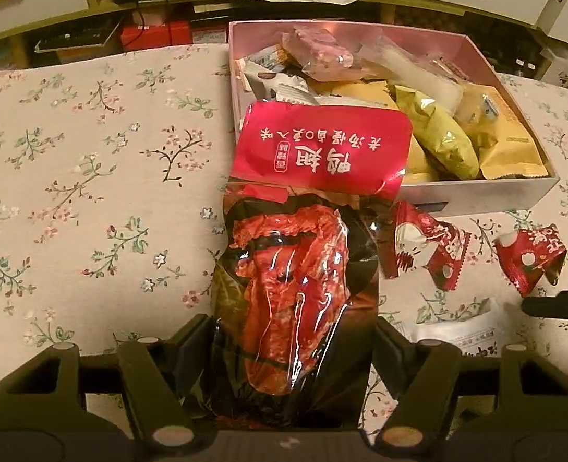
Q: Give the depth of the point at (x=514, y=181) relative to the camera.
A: About 24.7 cm
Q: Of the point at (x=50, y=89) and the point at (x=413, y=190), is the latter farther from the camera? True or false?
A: False
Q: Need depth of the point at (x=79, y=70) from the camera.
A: About 32.6 cm
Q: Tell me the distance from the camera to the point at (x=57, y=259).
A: About 22.8 cm
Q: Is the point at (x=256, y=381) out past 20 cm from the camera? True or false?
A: False
